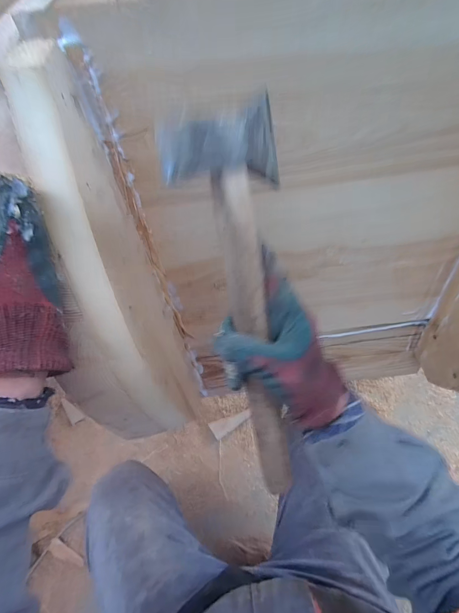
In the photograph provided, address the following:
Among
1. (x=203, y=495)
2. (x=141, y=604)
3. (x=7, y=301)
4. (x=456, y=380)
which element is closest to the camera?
(x=7, y=301)

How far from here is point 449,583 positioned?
10.72 inches

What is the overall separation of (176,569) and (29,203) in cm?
62.4

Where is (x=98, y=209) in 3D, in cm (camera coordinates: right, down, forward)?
(-11.1, -8.2, 24.9)

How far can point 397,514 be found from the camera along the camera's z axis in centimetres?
28.6

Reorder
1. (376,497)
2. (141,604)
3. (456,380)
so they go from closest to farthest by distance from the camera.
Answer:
1. (376,497)
2. (456,380)
3. (141,604)

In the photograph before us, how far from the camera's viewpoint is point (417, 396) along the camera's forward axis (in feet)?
3.009

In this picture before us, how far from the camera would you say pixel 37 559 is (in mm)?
773

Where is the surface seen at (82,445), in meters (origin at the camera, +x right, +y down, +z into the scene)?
(-0.434, 0.409, 0.883)

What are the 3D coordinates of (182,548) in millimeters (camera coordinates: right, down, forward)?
(-85, 443, 547)

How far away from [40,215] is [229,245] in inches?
5.65

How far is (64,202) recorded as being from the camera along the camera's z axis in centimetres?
22.3

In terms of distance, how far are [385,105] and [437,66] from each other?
0.160 feet

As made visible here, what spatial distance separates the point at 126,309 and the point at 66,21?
0.230 metres

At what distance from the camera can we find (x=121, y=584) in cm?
50.0

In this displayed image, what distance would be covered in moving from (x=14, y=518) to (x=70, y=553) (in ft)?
2.667

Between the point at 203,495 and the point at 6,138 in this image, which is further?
the point at 203,495

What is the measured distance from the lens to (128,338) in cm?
27.4

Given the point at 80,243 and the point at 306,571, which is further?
the point at 306,571

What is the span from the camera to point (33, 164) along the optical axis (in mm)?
216

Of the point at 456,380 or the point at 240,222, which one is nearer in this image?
the point at 240,222

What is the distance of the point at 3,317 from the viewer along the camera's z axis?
208 mm

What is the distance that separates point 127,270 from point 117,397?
136 mm
